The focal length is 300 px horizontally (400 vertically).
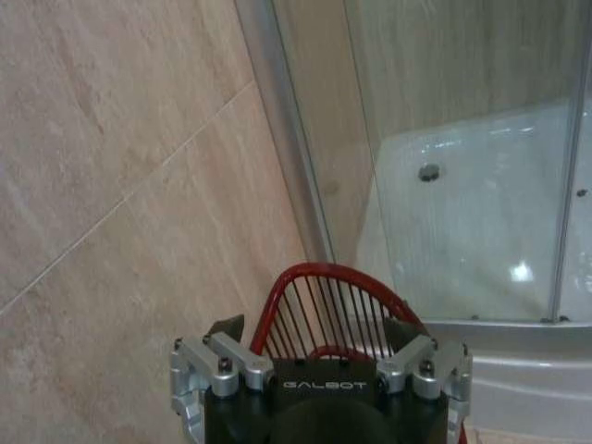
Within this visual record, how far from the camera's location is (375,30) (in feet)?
1.404

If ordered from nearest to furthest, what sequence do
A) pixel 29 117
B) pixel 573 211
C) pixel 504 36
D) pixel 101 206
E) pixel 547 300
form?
pixel 29 117 → pixel 101 206 → pixel 504 36 → pixel 573 211 → pixel 547 300

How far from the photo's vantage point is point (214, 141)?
14.16 inches

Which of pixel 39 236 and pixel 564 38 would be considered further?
pixel 564 38

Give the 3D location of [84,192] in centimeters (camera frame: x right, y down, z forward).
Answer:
(-16.5, -1.9, 23.2)

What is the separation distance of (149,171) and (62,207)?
7.6 cm

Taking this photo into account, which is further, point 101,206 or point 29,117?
point 101,206

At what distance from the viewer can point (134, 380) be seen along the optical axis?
26.4 centimetres

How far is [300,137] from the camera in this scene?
47.4cm

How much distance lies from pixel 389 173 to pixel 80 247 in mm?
406

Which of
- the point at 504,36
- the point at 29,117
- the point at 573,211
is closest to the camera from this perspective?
the point at 29,117

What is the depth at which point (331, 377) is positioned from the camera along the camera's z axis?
132 millimetres

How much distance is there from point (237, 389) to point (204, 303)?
0.226 metres

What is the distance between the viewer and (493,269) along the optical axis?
1.613 feet

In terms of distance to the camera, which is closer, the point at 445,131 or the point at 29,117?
the point at 29,117

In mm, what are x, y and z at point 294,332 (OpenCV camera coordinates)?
(-7, 126, 478)

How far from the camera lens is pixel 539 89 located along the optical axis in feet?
1.213

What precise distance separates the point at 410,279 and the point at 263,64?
0.375 metres

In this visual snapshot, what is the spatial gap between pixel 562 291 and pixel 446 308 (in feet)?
0.557

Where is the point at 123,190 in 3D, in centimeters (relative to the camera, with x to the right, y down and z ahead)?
(-15.1, -2.3, 26.0)

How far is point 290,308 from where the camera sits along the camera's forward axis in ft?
1.541

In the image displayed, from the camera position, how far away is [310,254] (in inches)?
21.82

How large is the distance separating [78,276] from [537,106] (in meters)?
0.511
